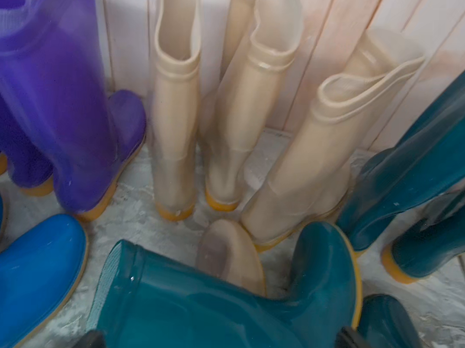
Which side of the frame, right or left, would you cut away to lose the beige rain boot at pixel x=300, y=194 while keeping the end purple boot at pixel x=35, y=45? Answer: right
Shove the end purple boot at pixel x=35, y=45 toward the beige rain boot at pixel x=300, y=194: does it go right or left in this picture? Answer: right
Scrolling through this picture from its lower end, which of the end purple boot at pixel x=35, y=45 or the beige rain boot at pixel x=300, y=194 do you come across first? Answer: the beige rain boot
